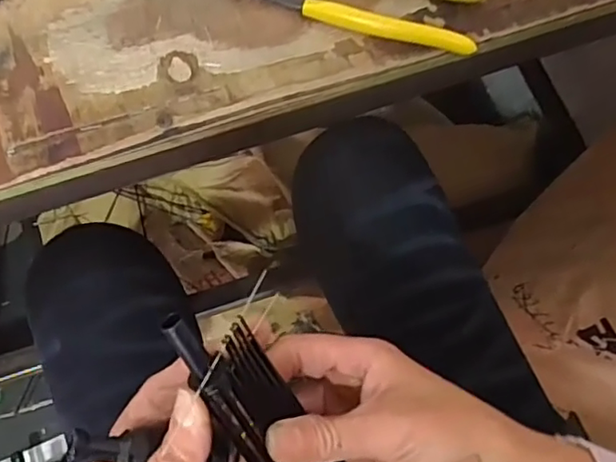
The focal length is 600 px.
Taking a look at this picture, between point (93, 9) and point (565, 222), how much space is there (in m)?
0.588

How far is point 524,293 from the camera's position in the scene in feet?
2.442

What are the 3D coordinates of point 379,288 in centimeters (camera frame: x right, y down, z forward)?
(4.7, 3.9, 40.2)

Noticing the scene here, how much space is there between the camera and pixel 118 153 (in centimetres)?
35.4

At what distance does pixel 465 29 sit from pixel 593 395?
0.641 m

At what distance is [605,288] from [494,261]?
0.716ft

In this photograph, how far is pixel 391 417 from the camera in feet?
0.873

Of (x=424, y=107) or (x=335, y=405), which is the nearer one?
(x=335, y=405)

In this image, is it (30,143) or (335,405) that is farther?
(30,143)

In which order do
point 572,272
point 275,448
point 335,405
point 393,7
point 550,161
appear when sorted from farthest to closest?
point 550,161 → point 572,272 → point 393,7 → point 335,405 → point 275,448

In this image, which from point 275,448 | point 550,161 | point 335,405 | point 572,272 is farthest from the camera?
point 550,161

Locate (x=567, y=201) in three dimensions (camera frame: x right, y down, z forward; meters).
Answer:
(0.315, -0.035, 0.760)

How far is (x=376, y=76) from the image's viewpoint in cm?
38.4

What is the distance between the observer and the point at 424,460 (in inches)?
10.45

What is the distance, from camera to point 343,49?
381 mm

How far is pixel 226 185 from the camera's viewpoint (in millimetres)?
1034

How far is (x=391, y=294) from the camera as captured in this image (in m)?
0.401

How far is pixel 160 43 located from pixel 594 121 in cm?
77.0

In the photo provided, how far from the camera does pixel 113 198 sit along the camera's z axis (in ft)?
3.453

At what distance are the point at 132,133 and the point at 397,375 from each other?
208 mm

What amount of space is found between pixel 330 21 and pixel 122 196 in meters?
0.748

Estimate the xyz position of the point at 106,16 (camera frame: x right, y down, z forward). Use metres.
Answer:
(-0.130, -0.138, 0.379)

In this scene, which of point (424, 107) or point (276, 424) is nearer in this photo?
point (276, 424)
